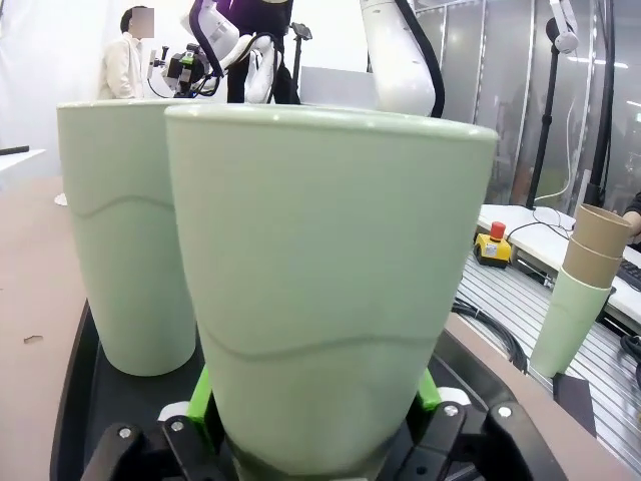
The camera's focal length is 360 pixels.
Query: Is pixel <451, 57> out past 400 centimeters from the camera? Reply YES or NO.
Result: NO
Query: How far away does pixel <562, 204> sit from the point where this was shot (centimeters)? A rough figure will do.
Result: 204 centimeters
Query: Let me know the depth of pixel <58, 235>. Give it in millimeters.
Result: 383 millimeters
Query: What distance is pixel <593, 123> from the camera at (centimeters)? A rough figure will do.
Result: 172 centimeters
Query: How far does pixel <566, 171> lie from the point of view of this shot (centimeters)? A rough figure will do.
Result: 197 centimeters
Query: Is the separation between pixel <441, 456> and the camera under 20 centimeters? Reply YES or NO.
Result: YES
